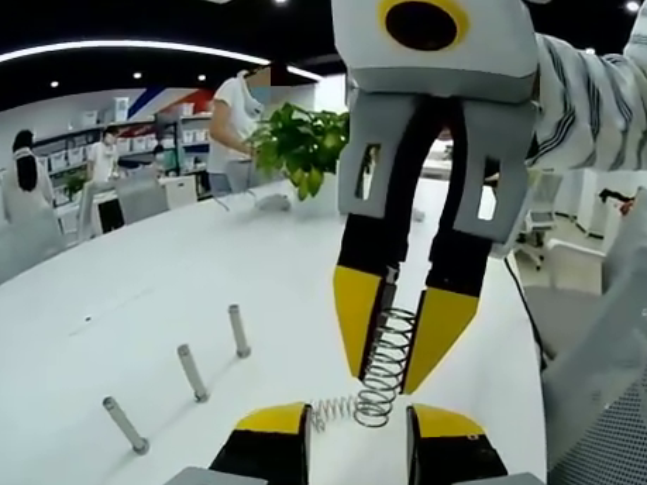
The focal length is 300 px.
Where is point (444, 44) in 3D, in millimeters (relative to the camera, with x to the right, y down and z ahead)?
(37, -67, 77)

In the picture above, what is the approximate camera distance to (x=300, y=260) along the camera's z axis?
55.3 centimetres

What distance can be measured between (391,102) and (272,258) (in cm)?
47.1

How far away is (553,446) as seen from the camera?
6.49 inches

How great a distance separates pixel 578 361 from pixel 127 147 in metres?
6.34

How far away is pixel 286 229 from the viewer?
0.76 metres

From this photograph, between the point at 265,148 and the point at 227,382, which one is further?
the point at 265,148

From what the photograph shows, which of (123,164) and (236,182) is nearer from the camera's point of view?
(236,182)

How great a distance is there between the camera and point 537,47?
0.213 ft

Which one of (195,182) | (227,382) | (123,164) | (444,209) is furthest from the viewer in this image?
(123,164)

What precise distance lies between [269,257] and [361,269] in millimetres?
469

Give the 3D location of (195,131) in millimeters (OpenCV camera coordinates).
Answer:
(-2573, -2195, 5240)

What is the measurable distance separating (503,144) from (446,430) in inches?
4.24

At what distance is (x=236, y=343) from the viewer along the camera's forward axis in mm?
289

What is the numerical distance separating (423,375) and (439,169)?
3.64 meters

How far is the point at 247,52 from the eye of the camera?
466.3 cm

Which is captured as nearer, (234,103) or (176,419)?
(176,419)

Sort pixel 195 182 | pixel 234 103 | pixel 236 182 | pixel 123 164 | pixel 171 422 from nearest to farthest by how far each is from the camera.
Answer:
pixel 171 422 < pixel 234 103 < pixel 236 182 < pixel 195 182 < pixel 123 164

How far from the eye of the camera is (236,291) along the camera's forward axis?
1.449 ft

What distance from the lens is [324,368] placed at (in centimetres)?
27.5

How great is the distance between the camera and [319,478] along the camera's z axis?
0.16 metres

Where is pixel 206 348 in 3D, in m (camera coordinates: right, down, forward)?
(-0.137, 0.117, 0.308)

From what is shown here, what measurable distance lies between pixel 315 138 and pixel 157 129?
13.558ft
